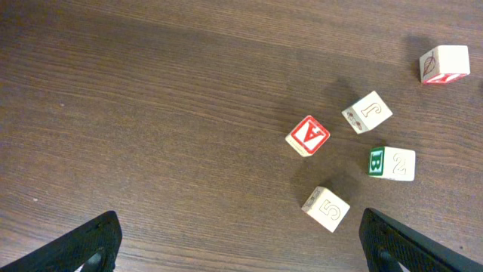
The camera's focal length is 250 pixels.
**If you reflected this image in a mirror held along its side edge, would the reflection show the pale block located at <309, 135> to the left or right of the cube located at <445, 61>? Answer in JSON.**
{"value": "right"}

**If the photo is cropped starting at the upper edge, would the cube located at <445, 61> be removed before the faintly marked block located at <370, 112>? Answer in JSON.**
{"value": "yes"}

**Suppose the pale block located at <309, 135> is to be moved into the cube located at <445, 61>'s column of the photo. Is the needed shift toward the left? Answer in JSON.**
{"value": "no"}

